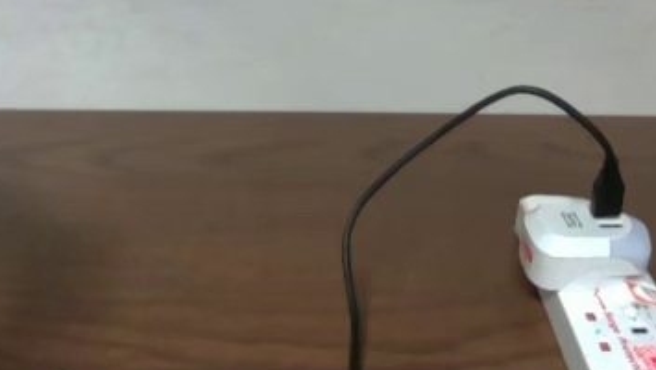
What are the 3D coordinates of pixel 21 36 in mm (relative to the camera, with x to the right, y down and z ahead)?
(-302, -147, 611)

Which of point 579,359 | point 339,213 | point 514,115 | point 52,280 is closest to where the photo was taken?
point 579,359

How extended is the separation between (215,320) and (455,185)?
224mm

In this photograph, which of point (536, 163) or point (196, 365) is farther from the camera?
point (536, 163)

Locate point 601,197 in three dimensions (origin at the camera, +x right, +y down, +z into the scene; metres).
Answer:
(0.152, 0.007, 0.322)

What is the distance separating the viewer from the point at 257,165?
20.21 inches

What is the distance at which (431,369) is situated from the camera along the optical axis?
315 mm

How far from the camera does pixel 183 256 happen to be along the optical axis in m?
0.406

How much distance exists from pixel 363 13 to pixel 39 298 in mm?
364

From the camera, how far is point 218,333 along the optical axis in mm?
342

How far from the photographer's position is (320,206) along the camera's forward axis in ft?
1.495

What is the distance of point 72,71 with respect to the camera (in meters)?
0.623

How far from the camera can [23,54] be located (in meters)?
0.620

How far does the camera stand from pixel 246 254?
16.00 inches

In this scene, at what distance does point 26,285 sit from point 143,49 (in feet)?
0.969

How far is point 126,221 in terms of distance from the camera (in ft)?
1.463

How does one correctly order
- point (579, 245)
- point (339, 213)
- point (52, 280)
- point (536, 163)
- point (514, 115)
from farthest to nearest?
point (514, 115), point (536, 163), point (339, 213), point (52, 280), point (579, 245)

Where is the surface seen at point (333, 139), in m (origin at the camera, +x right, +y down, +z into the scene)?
(0.006, -0.041, 0.554)

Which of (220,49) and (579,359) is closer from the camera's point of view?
(579,359)

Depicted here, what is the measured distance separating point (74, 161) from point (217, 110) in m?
0.153

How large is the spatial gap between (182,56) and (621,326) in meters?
0.472

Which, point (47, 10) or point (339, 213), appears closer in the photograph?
point (339, 213)

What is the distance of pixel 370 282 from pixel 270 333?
7.3cm
